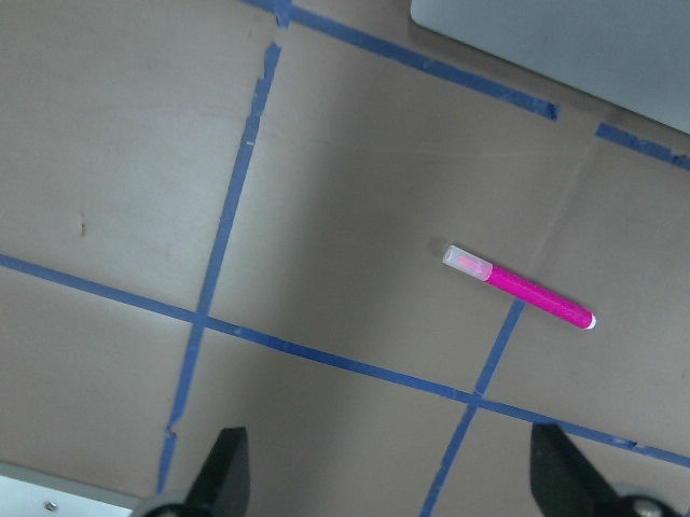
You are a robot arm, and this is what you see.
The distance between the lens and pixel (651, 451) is 48.8 cm.
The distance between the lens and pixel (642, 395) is 47.0 cm.
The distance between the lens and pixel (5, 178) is 39.0 cm.
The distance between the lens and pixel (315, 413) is 45.9 cm.
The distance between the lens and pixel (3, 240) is 40.4 cm.
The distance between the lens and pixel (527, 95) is 38.7 cm.
